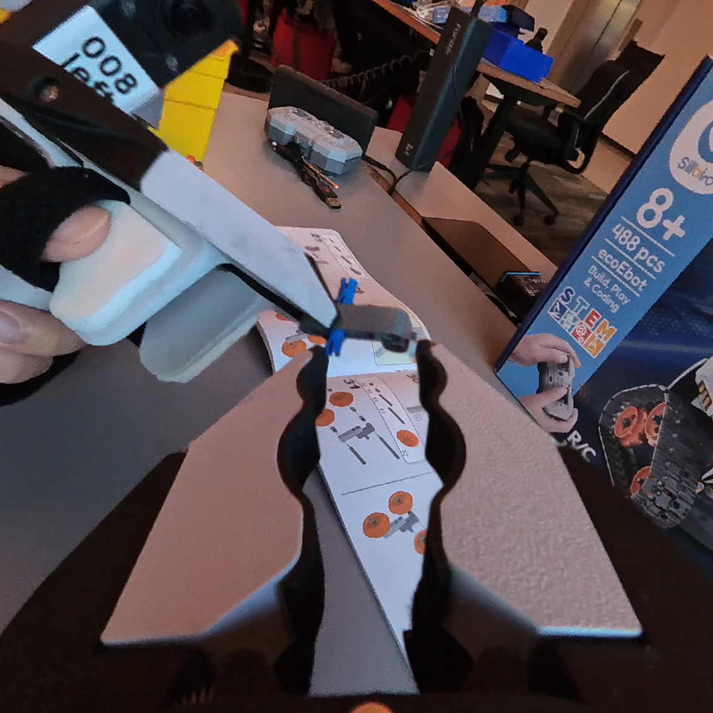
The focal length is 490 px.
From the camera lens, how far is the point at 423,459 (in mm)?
282

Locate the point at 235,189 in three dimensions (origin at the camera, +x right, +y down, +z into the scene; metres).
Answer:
(-0.107, -0.148, 0.469)

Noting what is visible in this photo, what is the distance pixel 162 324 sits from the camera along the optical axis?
0.597ft

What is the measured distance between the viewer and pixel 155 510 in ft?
0.267

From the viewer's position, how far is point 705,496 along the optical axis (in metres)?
0.257

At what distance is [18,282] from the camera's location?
6.82 inches

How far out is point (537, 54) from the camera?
2.118m

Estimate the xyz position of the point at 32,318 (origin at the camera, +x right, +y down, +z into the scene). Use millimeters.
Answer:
(-108, -12, 174)

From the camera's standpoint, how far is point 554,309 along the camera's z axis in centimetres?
33.4

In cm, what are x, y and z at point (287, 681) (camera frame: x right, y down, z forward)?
(-2.5, 12.3, 17.8)

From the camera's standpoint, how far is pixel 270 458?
92mm

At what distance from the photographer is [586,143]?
2.862 metres
